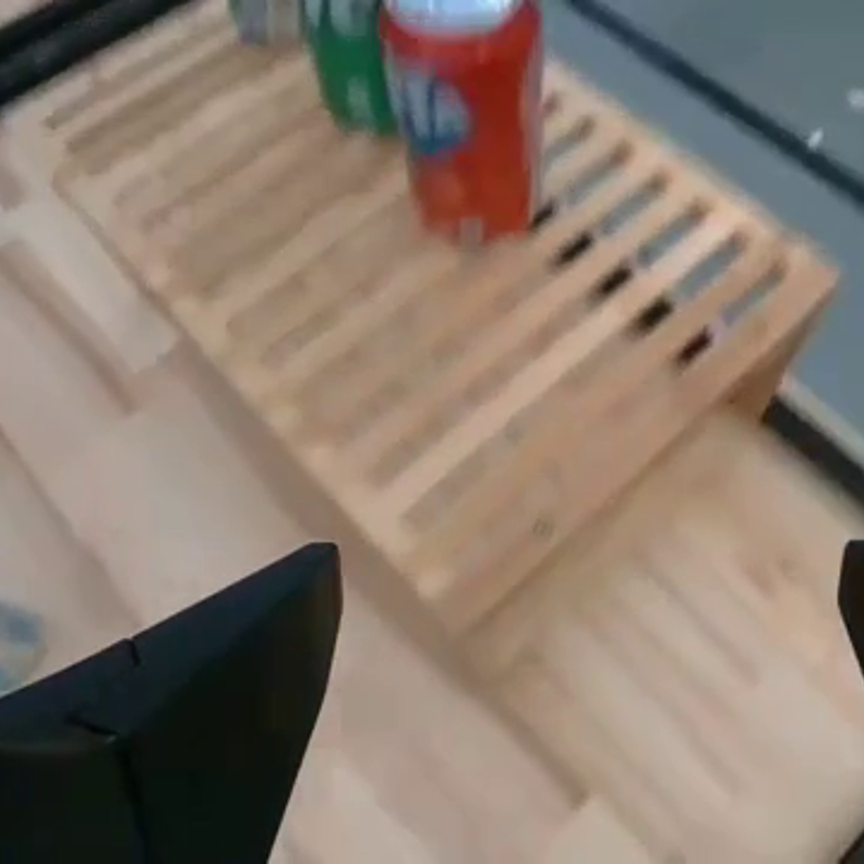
How far apart are the jaw tips and the green can? Reply in plain English.
About 34 centimetres straight-line.
